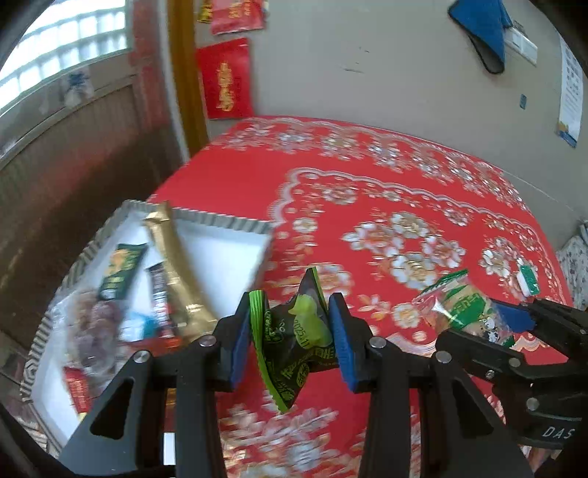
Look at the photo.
Q: Is the dark green snack packet at (x=294, y=338) nearer than 5 cm to the camera or not? Return a boolean.
A: false
Q: Is the spot at pixel (x=135, y=173) nearer than 30 cm to the camera or not? Return a boolean.
A: false
Q: Is the spot at pixel (x=129, y=285) nearer than 30 cm to the camera or not? Return a boolean.
A: true
Q: Is the red floral cloth at (x=368, y=191) nearer than 80 cm to the camera or not? Return a boolean.
A: true
Q: Is the striped white box at (x=224, y=243) nearer than 60 cm to the camera or not? Return a boolean.
A: true
Q: Is the spot at pixel (x=333, y=138) nearer than 20 cm to the camera or not? Return a boolean.
A: false
Q: Distance of the biscuit at (x=459, y=305) from the lens (centimeters)?
A: around 10.3 cm
Q: Less than 30 cm between the lens and the spot at pixel (x=409, y=291)? Return a boolean.
A: true
